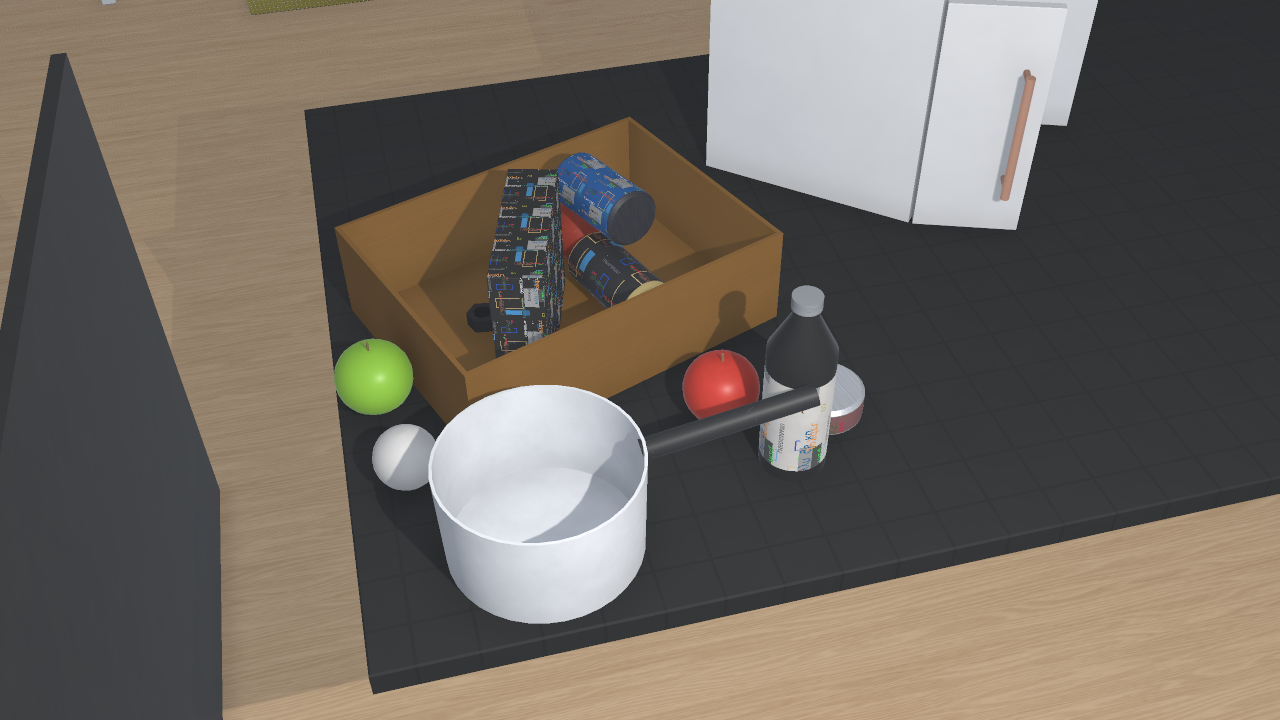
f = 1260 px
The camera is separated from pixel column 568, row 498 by 1.26 m.
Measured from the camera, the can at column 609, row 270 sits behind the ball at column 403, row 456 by 0.20 m.
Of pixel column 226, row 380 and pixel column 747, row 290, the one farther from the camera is pixel column 226, row 380.
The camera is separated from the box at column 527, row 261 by 1.28 m.
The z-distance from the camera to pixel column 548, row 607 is 1.13 m.
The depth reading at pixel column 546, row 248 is 1.30 m.
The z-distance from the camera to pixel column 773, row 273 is 1.42 m.
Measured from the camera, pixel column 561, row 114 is 1.80 m away.
